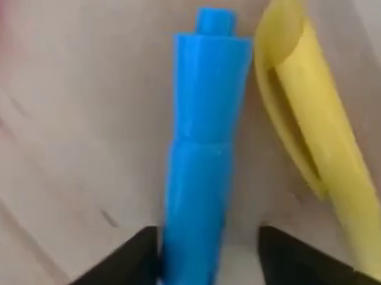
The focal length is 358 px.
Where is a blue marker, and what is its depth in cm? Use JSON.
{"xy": [199, 147], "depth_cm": 8.7}
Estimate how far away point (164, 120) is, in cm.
10.2
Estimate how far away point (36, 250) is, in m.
0.12
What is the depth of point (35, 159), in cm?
11.0
